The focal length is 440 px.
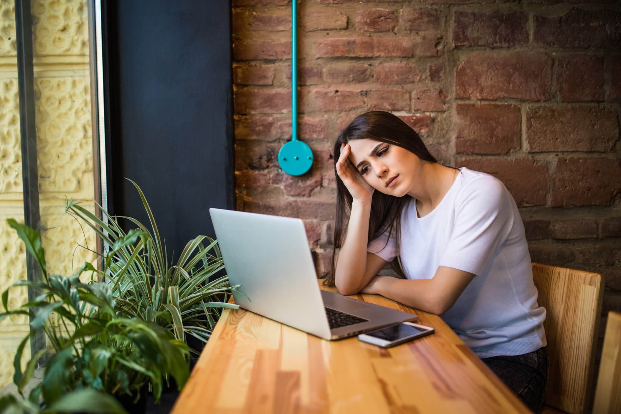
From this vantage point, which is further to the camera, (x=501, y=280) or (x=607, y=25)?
(x=607, y=25)

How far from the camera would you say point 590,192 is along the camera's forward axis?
1.70 meters

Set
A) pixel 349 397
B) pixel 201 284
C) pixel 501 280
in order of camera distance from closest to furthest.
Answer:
1. pixel 349 397
2. pixel 501 280
3. pixel 201 284

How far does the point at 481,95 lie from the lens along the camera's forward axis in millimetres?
1693

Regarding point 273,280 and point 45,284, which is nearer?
point 45,284

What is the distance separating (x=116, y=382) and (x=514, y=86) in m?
1.65

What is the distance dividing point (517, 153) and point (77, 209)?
1.55 meters

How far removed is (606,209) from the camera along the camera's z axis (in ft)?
5.63

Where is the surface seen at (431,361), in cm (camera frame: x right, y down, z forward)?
(23, 29, 82)

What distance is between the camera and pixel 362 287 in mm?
1451

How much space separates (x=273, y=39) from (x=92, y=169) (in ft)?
2.71

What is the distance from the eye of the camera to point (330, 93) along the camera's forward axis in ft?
5.64

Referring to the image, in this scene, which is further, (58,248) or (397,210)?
(397,210)

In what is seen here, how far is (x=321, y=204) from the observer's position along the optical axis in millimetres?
1762

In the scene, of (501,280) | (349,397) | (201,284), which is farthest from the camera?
(201,284)

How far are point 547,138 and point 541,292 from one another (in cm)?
67

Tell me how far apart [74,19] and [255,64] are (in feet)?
2.06

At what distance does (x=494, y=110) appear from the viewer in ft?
5.55

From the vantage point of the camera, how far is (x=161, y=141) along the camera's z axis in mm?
1639

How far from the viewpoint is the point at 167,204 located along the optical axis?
165cm

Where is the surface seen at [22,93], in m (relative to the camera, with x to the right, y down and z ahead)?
(-0.74, -0.29, 1.12)

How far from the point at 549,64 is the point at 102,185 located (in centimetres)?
175

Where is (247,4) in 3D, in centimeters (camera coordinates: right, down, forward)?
(-24, -79, 170)
